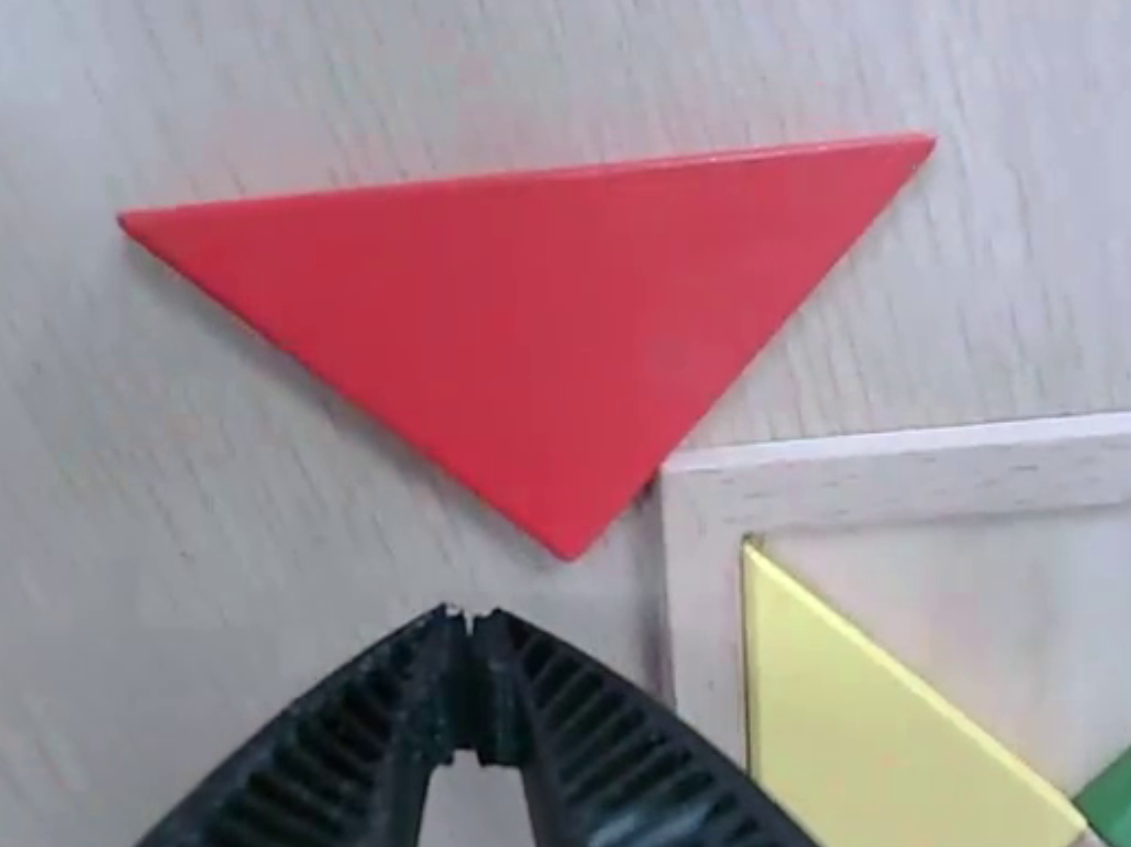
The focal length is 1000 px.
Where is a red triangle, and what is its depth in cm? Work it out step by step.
Pixel: (540, 324)
Edges: (525, 172), (562, 558)
Span in pixels = √((562 − 525)² + (558 − 172)²) = 388 px
Physical span ≈ 4.8 cm
Depth = focal length × physical span ÷ span in pixels = 1000 × 4.8 ÷ 388 = 12.4 cm
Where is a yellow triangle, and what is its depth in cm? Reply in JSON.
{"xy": [883, 762], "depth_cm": 14.2}
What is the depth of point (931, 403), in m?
0.133
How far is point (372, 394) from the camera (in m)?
0.124
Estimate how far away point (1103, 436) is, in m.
0.135
